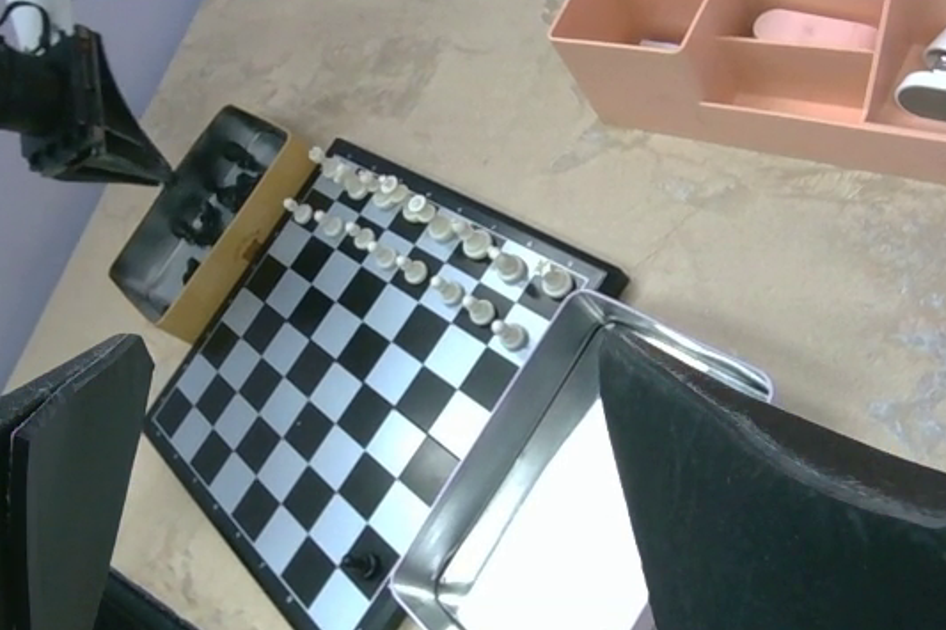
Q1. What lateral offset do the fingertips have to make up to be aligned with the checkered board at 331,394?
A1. Left by 3.1 cm.

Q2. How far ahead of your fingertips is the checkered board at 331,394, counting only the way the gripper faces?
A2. 17.6 cm.

